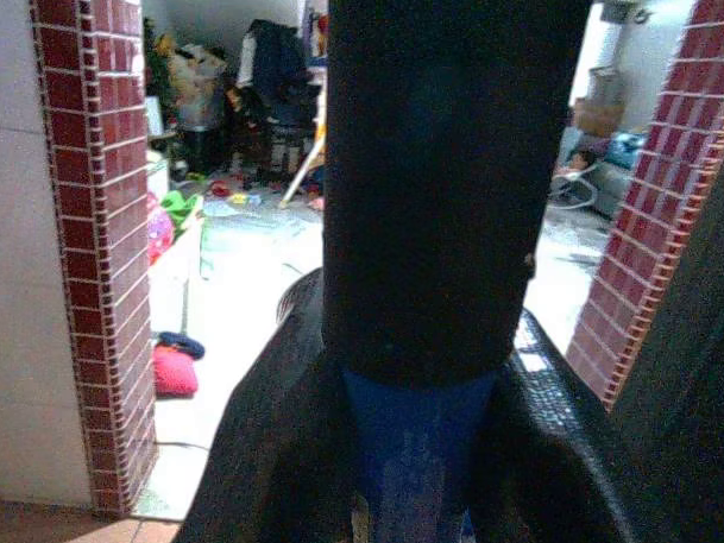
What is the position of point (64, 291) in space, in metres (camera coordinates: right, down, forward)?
(-0.465, 0.031, 0.755)

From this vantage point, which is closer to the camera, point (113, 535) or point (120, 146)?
point (120, 146)

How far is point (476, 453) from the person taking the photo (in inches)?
2.63

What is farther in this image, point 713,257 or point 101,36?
point 713,257

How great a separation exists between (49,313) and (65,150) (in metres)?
0.277

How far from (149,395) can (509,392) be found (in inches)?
41.96

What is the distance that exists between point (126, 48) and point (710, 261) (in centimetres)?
95.7

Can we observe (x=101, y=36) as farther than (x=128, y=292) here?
No

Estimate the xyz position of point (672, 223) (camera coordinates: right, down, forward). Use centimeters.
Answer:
(49.5, -7.6, 77.7)

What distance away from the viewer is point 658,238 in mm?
803

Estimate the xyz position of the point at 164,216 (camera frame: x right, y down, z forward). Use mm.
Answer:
(-467, -130, 1145)

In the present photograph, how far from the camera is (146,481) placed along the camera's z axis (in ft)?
3.387

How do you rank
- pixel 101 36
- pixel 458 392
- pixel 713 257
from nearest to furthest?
pixel 458 392 → pixel 101 36 → pixel 713 257

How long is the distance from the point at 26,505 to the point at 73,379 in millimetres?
344

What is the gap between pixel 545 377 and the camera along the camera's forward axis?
63mm

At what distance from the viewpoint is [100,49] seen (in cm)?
63.7

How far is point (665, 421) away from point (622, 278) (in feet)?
0.910

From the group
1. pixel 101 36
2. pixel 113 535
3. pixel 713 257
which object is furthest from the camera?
pixel 113 535

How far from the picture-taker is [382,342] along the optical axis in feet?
0.186

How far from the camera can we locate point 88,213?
0.697 metres

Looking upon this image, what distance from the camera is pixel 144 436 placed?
990 mm

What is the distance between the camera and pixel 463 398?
6.0cm

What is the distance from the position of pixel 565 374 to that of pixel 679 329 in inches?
36.22
